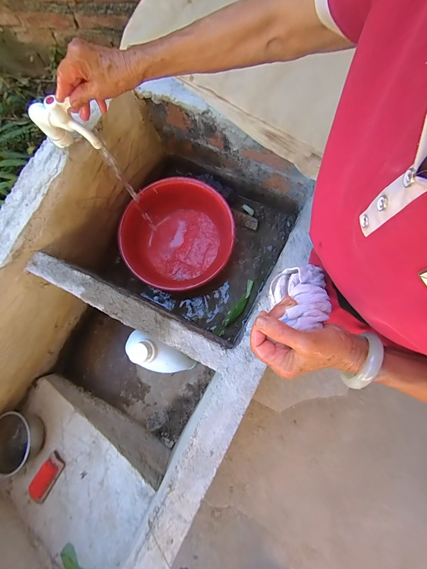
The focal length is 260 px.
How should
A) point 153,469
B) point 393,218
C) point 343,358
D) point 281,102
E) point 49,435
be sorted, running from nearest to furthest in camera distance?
point 393,218
point 343,358
point 281,102
point 153,469
point 49,435

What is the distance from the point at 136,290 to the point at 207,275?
0.805ft

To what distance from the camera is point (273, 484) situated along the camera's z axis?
114.0 cm

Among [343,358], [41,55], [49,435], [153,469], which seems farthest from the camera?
[41,55]

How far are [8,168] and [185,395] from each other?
43.73 inches

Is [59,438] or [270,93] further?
[59,438]

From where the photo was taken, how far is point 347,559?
1.094 metres

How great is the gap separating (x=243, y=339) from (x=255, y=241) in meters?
0.452

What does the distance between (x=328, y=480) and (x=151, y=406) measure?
0.913 metres

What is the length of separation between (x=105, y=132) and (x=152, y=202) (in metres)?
0.242

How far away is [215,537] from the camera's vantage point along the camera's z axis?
1169 millimetres

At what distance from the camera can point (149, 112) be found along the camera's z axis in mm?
695

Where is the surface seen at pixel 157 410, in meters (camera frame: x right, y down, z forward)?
(-0.176, 0.398, 0.804)

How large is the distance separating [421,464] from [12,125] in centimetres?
237.9

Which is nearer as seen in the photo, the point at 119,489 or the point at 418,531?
the point at 119,489

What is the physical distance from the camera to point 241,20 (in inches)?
12.99

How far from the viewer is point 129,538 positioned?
56.7 centimetres

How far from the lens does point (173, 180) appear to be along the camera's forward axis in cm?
79.2

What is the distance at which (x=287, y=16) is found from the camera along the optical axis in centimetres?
30.9

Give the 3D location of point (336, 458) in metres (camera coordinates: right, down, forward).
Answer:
(0.566, 0.801, 1.173)

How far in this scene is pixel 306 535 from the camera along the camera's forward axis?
1.065 metres

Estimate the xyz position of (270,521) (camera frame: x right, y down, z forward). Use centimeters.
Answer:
(25.2, 104.1, 112.3)
